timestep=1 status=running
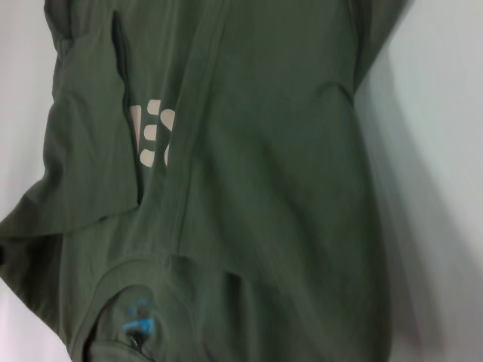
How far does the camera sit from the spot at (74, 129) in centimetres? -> 44.8
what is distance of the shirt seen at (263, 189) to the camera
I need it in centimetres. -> 25.9
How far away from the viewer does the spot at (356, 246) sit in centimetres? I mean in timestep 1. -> 21.6
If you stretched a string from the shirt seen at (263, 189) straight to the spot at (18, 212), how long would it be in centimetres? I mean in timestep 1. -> 30.5
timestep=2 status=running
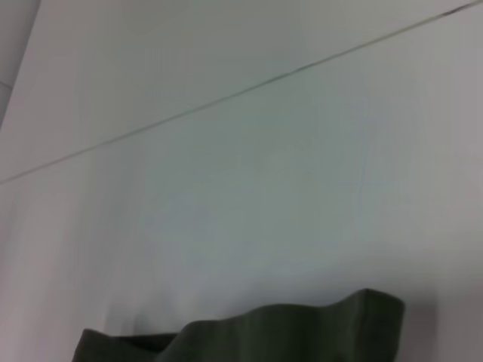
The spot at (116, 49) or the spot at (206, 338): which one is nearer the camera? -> spot at (206, 338)
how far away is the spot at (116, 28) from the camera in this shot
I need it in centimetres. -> 63.3
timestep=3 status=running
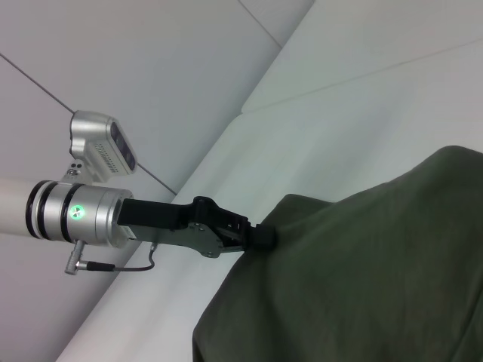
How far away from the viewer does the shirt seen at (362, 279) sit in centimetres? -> 33.5
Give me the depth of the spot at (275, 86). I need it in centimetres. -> 84.7
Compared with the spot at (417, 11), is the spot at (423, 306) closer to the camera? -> yep
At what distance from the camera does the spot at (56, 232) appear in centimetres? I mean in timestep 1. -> 45.2
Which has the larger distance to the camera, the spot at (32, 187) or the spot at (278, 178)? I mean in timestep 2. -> spot at (32, 187)
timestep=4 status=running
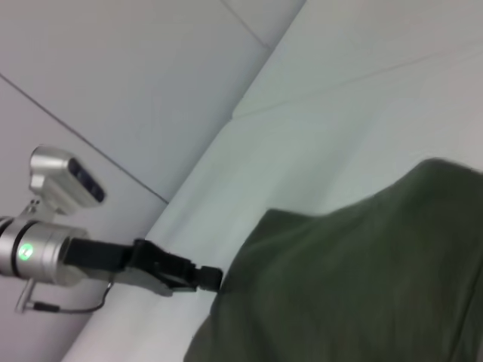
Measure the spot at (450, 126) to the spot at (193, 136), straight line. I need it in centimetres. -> 58.7
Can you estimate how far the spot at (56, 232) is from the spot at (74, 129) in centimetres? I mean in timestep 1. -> 10.3
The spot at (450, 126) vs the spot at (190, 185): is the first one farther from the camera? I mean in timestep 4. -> nope
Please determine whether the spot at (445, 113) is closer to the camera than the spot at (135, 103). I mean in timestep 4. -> yep
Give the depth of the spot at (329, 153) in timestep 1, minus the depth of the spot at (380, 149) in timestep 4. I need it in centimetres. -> -22.1
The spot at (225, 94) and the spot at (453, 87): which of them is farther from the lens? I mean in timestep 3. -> spot at (225, 94)
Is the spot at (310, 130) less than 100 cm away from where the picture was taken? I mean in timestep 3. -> yep
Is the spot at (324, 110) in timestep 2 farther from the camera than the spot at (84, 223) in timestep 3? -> nope
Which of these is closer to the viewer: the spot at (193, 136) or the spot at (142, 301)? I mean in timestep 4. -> spot at (142, 301)
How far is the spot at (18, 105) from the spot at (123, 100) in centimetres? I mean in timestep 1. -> 29.5
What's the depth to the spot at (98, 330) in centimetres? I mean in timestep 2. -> 41.5
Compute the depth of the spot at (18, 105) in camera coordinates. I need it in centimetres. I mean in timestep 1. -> 61.4
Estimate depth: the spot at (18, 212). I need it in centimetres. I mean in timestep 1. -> 45.3
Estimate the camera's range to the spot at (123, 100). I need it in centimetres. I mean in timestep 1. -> 39.6
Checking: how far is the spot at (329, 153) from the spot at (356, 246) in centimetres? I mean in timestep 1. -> 4.9
